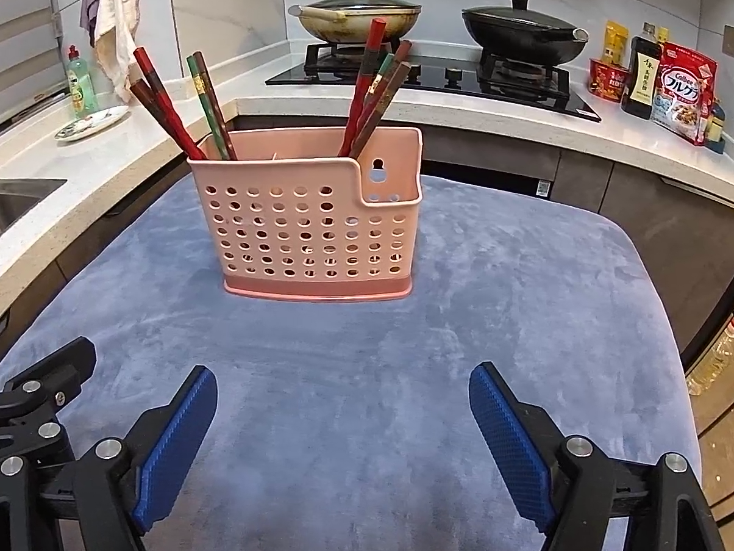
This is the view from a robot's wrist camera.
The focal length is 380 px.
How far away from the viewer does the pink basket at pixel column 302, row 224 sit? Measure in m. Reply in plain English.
The camera is separated from the pink basket at pixel column 302, row 224 by 0.303 metres.
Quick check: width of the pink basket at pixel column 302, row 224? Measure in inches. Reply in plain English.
In reality, the pink basket at pixel column 302, row 224 is 7.0 inches wide.
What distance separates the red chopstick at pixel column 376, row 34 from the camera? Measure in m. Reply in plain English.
The red chopstick at pixel column 376, row 34 is at a depth of 0.195 metres.
